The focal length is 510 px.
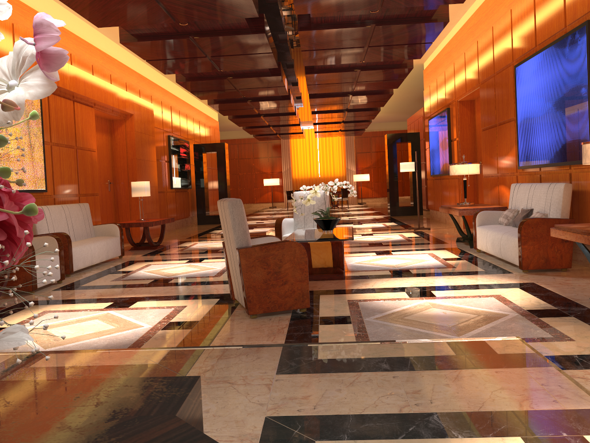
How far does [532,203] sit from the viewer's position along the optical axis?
6161 millimetres

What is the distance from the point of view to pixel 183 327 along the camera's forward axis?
3918 millimetres

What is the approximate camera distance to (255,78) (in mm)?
10393

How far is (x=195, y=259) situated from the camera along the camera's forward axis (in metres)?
7.77

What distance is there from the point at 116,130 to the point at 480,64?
7.35 metres

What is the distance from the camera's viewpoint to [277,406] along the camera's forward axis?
0.68m

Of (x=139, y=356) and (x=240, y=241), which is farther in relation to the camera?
(x=240, y=241)

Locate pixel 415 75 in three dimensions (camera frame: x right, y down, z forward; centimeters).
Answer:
(358, -374, 1520)

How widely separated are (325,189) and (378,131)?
2146cm

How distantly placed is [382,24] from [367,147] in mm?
19735

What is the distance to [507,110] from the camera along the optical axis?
766cm

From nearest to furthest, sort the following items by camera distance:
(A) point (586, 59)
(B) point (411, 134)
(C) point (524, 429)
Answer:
(C) point (524, 429)
(A) point (586, 59)
(B) point (411, 134)

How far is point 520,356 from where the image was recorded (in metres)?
0.82

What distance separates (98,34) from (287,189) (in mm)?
17768

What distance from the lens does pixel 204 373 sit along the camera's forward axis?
810 mm

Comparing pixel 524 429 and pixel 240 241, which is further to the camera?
pixel 240 241

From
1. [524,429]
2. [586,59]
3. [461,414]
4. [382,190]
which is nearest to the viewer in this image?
[524,429]

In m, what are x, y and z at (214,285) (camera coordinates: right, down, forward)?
(-0.88, 0.92, 5.60)

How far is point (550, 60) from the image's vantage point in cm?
606

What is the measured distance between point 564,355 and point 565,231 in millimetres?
1500

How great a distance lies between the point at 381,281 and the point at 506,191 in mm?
3544

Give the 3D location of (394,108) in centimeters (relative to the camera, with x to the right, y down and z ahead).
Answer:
(423, -395, 2174)

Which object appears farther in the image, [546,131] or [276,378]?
[546,131]
